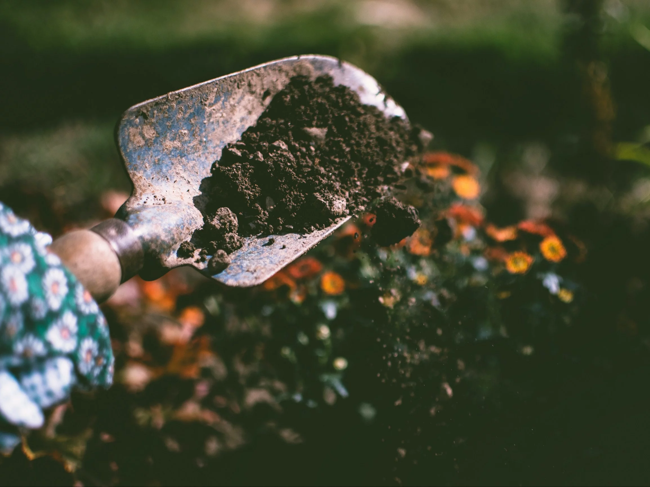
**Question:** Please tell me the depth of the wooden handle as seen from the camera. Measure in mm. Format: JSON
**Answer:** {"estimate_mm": 217}

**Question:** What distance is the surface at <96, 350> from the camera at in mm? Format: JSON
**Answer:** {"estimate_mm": 214}

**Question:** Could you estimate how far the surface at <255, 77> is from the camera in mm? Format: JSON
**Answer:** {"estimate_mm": 318}

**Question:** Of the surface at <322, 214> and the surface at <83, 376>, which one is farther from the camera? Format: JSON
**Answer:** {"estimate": "surface at <322, 214>"}

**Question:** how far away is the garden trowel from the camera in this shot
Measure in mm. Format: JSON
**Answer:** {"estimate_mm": 292}

